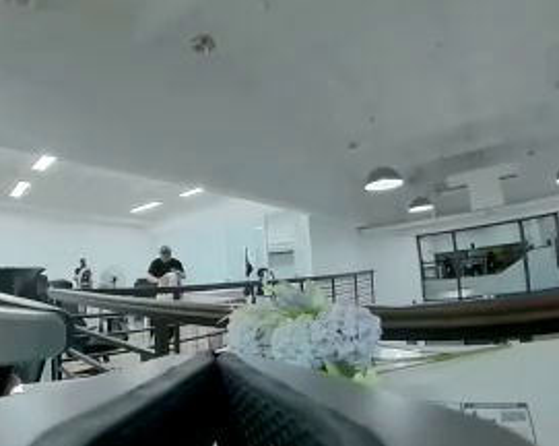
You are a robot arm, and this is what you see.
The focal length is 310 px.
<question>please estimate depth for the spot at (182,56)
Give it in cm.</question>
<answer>311.8 cm from the camera.</answer>
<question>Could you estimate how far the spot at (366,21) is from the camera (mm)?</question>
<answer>3017 mm or so.</answer>
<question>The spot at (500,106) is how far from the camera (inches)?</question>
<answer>It's about 182.0 in away.</answer>
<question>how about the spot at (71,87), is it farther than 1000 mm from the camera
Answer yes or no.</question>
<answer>yes</answer>
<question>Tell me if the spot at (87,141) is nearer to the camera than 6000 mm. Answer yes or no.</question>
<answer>yes</answer>
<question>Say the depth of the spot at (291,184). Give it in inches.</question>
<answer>Its depth is about 199.6 in.</answer>
